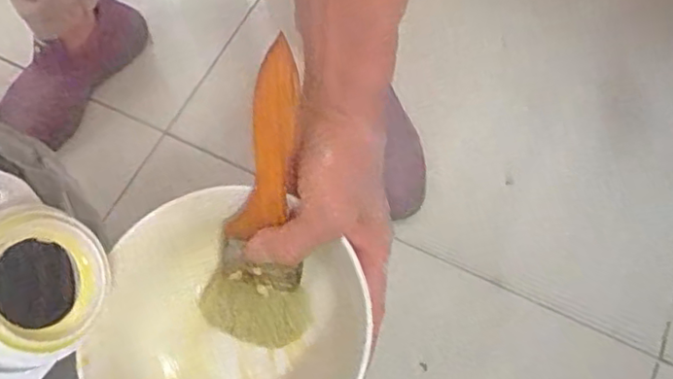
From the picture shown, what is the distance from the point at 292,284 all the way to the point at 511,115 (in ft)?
1.714

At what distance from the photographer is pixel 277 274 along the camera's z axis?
347mm

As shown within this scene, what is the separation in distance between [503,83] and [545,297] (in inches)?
10.92

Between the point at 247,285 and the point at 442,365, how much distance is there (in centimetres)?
36.3

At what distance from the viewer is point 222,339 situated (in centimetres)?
37.0

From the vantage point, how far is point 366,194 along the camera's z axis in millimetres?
323

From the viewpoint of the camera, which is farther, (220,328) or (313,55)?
(220,328)

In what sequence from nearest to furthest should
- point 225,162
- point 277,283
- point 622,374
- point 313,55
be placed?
point 313,55 < point 277,283 < point 622,374 < point 225,162

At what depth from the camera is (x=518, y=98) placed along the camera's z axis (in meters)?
0.788

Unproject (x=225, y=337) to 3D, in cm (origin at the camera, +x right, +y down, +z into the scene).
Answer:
(-6.7, 8.9, 37.0)

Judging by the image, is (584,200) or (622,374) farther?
(584,200)

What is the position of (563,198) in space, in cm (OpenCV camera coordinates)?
(28.2, 1.1, 76.4)

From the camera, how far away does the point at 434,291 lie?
680mm

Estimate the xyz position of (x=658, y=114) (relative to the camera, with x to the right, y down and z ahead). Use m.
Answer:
(0.426, -0.100, 0.813)

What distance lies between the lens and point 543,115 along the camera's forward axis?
785 millimetres

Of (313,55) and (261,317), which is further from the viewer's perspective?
(261,317)

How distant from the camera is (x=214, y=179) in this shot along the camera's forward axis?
2.455ft

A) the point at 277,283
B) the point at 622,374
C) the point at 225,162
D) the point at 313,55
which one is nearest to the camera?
the point at 313,55

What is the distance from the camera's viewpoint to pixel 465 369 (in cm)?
64.9

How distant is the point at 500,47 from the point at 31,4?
1.832ft

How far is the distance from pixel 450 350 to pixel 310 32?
1.472 feet

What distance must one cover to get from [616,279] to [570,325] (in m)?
0.097

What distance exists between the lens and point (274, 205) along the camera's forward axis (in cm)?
32.6
